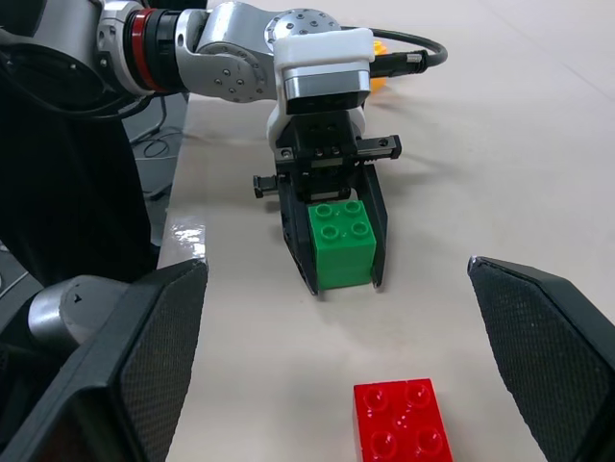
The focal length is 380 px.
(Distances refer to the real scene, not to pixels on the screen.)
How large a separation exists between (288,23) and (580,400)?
0.254m

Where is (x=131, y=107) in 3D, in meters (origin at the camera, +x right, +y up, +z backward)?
(-0.139, 0.100, -0.307)

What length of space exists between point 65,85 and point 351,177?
21.6 cm

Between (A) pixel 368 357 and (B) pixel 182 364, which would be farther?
(A) pixel 368 357

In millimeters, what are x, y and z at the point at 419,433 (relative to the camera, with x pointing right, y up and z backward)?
(42, -73, -135)

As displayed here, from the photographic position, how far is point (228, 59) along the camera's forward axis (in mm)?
250

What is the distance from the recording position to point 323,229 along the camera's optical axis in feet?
0.641

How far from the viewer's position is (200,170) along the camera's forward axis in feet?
0.986

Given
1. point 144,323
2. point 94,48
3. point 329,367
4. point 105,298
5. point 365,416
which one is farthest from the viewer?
point 105,298

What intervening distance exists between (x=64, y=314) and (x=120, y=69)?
239 millimetres

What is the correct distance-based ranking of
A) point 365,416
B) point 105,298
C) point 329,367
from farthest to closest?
1. point 105,298
2. point 329,367
3. point 365,416

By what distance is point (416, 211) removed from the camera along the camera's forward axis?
250 millimetres

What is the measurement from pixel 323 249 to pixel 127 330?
5.29 inches

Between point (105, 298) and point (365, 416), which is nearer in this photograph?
point (365, 416)

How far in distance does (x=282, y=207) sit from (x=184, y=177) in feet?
0.364

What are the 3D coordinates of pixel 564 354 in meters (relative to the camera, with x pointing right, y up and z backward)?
(0.046, -0.022, -0.066)

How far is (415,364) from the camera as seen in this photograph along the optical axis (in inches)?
7.15

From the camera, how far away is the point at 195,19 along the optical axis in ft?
0.849

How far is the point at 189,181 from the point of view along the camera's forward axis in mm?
293

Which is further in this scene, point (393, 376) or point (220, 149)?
point (220, 149)

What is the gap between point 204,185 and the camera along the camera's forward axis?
0.288 meters

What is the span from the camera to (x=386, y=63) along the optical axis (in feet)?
0.636

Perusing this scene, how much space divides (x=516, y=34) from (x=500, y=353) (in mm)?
465
